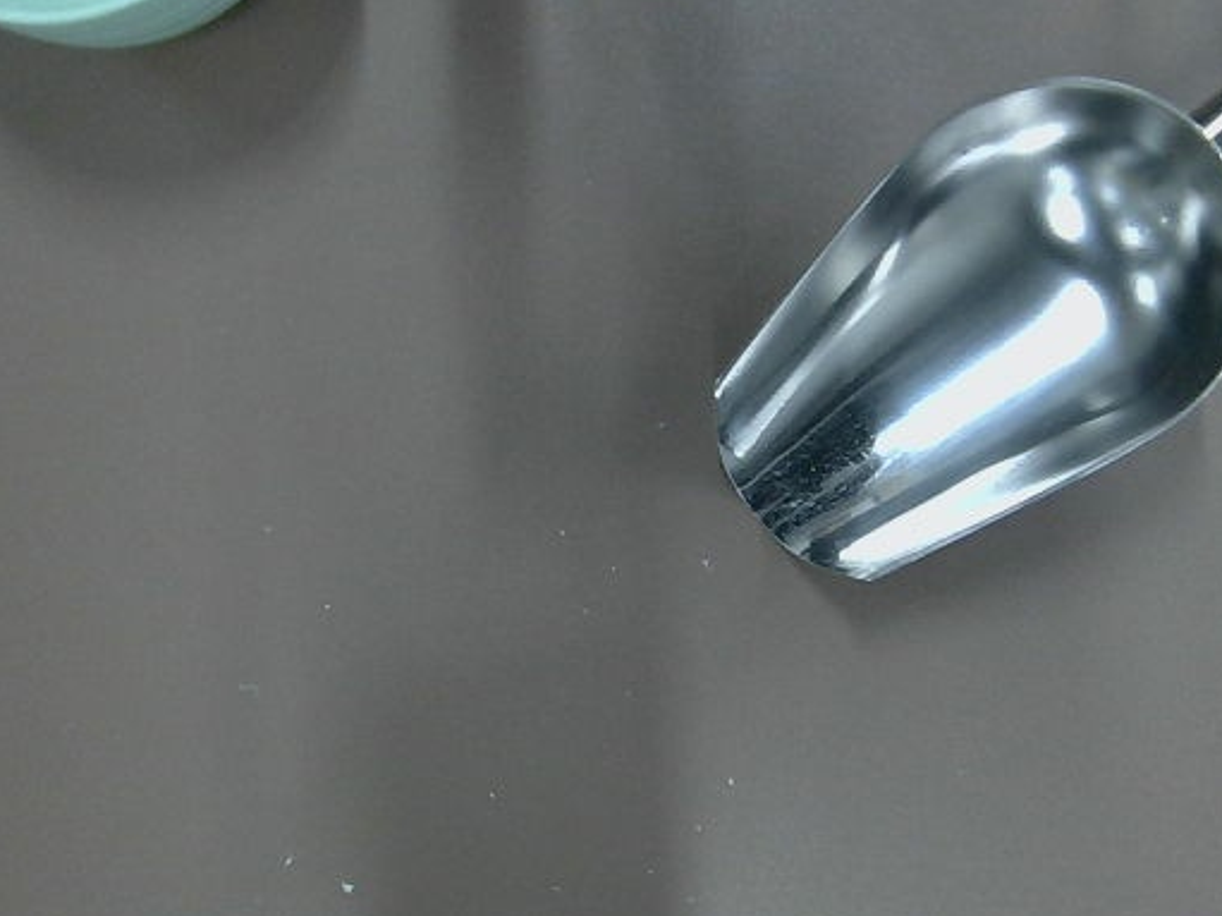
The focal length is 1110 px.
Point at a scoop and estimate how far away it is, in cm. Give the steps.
Pixel: (1000, 321)
Edges: (1007, 93), (1170, 421)
Apparent size = √((1170 − 1007)² + (421 − 93)²) = 366 px
Actual size ≈ 9.7 cm
Distance from the camera = focal length × actual size / apparent size = 1110 × 9.7 / 366 = 29.4 cm
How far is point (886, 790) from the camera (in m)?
0.318
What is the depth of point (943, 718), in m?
0.318
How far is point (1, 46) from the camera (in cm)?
36.2
